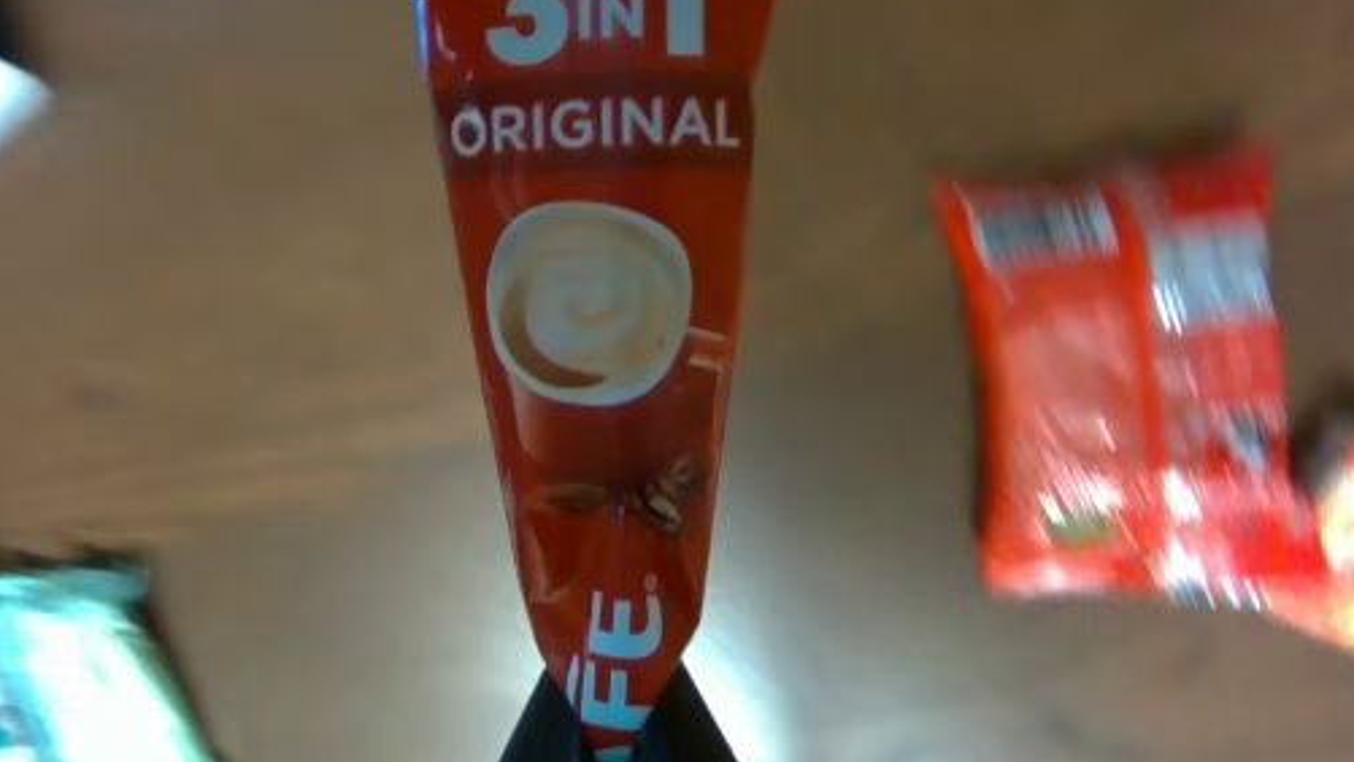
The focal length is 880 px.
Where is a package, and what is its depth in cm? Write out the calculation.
Pixel: (1147, 503)
Endpoints: (1104, 170), (1156, 594)
Size in pixels = √((1156 - 1104)² + (594 - 170)²) = 427 px
Physical size ≈ 16.1 cm
Distance = focal length · physical size / size in pixels = 880 · 16.1 / 427 = 33.2 cm
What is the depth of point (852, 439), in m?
0.363
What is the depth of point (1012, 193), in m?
0.330
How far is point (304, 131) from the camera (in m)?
0.378
